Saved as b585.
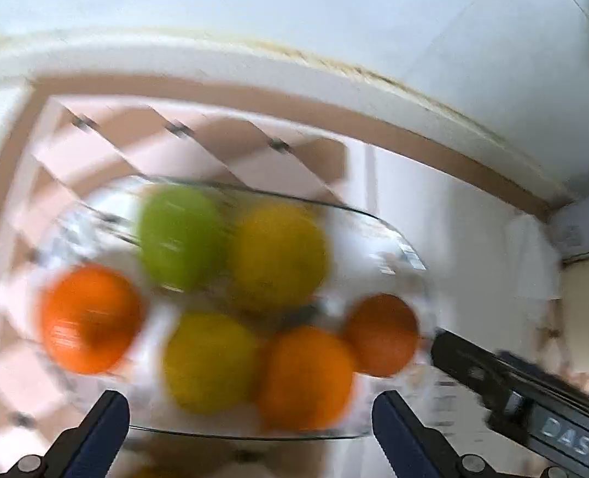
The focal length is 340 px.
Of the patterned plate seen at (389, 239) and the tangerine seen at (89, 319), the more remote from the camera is the patterned plate.
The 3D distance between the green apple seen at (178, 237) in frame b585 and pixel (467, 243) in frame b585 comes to 273 millimetres.
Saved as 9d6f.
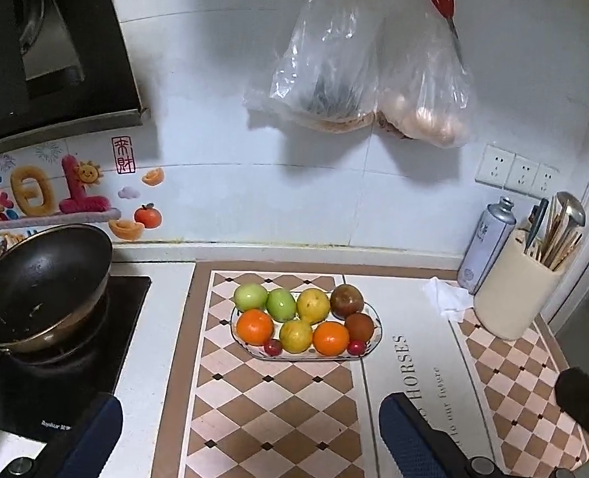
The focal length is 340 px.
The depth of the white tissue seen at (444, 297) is 703 millimetres.
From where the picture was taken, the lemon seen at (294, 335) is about 526 millimetres away.
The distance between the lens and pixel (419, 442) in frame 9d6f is 79 millimetres.
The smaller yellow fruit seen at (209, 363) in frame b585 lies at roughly 154 millimetres from the camera.
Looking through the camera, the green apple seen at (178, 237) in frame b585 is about 168 millimetres away.
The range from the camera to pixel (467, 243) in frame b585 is 308 millimetres.
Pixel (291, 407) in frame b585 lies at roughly 165 millimetres from the camera.
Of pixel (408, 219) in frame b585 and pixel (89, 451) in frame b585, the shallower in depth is pixel (89, 451) in frame b585.
